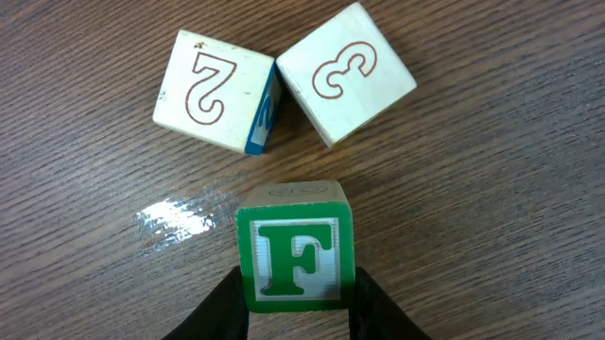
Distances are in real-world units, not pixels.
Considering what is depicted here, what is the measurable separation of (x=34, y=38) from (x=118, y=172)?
2.60 inches

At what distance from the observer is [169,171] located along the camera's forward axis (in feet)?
0.401

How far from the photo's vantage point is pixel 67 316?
127 mm

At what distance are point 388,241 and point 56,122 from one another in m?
0.143

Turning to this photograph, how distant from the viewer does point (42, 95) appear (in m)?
0.126

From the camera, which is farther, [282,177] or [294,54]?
[282,177]

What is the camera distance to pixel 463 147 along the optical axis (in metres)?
0.114

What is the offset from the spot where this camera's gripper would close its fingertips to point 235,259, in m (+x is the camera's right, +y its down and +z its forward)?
(-0.025, 0.001, 0.026)

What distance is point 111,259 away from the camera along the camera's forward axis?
4.92 inches

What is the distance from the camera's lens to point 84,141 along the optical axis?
0.125 meters

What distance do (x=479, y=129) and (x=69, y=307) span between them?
0.179 metres

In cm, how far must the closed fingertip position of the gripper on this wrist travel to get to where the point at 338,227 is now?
2.8

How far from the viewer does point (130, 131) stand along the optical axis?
12.3 cm

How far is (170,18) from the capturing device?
0.397 feet

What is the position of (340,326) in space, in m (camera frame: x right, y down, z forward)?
(0.016, 0.061, 0.119)

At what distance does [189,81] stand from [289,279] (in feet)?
0.207

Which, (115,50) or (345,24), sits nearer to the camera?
(345,24)

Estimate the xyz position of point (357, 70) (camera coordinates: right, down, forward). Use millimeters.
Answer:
(16, -28, 86)

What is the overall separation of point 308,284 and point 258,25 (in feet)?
0.314

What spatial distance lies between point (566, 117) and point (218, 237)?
13.8 centimetres

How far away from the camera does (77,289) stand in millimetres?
126

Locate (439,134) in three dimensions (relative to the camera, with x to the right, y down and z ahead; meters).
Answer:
(0.052, -0.013, 0.114)

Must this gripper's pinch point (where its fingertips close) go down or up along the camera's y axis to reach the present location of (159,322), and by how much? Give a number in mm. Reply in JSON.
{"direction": "down", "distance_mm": 28}

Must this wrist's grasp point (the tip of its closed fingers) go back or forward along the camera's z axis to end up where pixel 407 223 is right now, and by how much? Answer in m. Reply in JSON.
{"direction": "forward", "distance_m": 0.021}
